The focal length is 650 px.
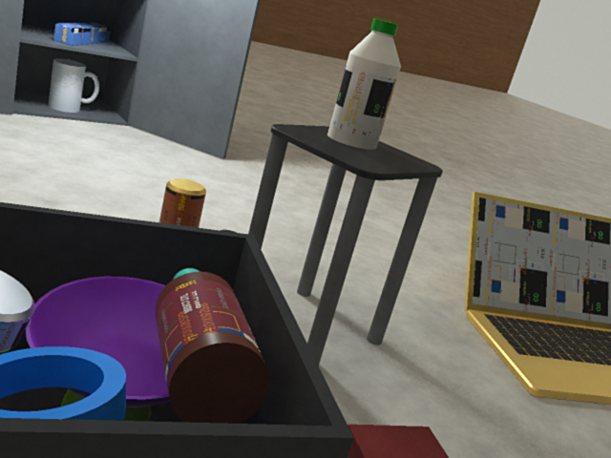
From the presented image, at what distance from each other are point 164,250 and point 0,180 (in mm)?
575

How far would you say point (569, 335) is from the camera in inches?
40.48

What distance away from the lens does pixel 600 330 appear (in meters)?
1.080

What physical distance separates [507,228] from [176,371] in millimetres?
770

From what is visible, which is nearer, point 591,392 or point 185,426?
point 185,426

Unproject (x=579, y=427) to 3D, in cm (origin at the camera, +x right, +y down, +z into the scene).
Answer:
(33.7, 24.5, 80.1)

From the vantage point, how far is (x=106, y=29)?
159.4 centimetres

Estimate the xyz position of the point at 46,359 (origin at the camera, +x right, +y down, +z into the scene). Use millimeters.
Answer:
(-177, 89, 445)

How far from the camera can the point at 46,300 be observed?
53.9 cm

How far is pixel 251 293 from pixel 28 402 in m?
0.225

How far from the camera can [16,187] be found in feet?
3.447

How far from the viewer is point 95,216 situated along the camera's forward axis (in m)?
0.598

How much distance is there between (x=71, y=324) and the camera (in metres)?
0.558

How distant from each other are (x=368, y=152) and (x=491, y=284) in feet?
1.287

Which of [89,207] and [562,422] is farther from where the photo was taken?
[89,207]

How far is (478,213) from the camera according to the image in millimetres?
1055

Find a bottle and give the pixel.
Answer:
(367, 89)

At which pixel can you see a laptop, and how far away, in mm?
[542,295], 1068 mm
